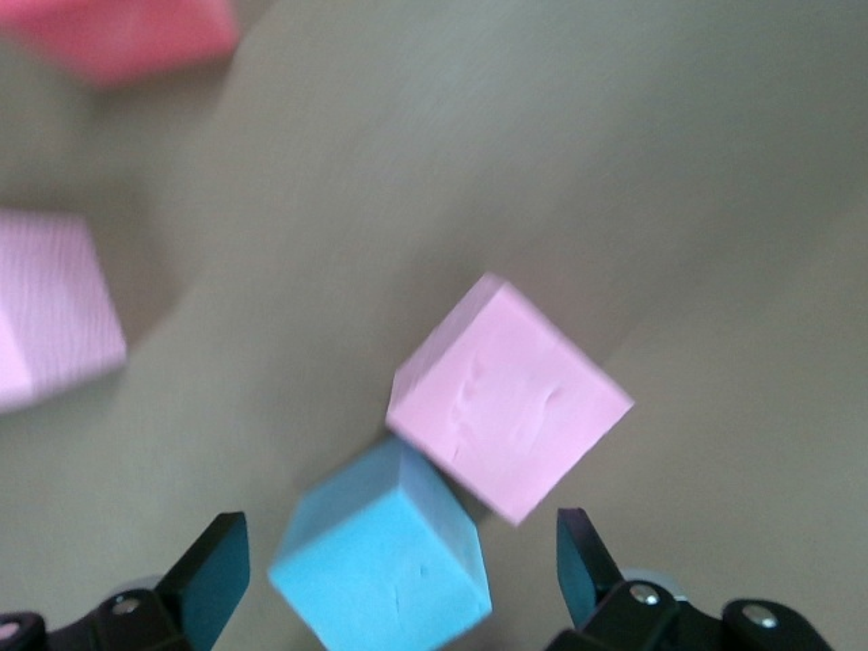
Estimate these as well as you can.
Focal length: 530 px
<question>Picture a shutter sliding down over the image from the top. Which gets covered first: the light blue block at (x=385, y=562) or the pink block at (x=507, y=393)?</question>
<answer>The pink block.</answer>
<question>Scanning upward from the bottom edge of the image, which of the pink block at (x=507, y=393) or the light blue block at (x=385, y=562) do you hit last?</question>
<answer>The pink block.</answer>
